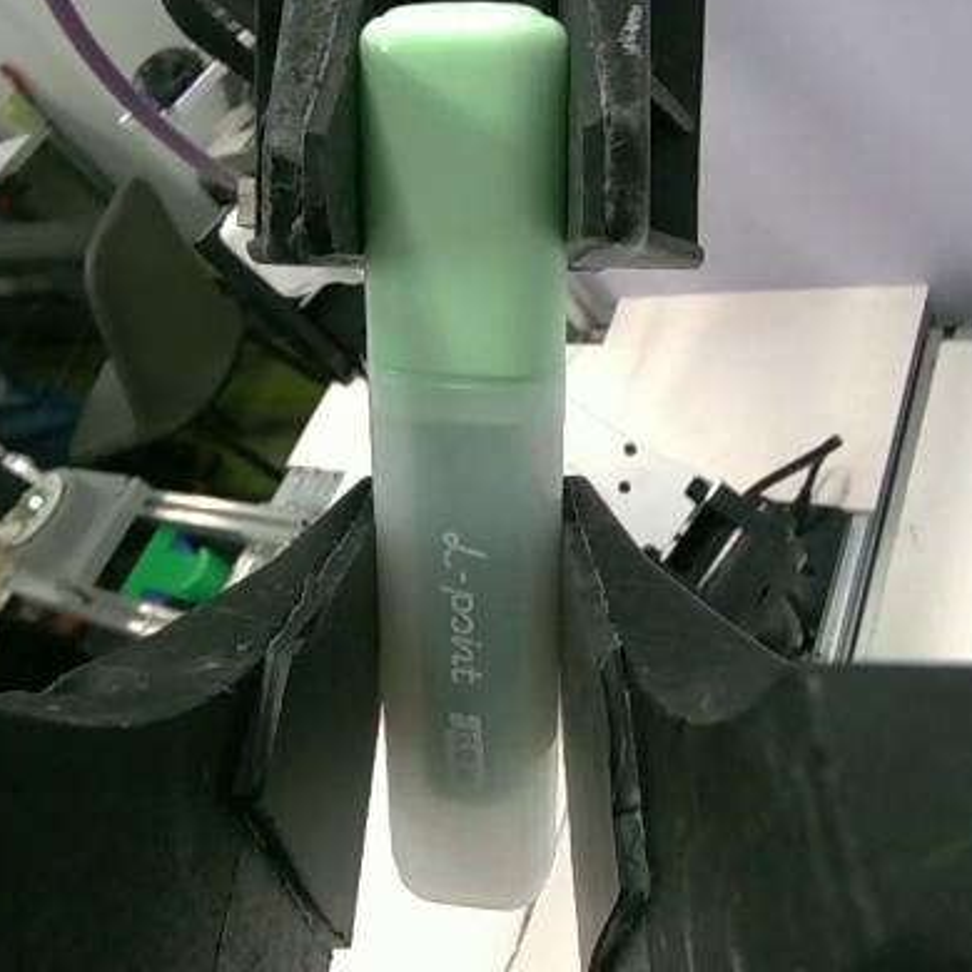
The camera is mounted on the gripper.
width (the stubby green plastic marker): 0.9 inches
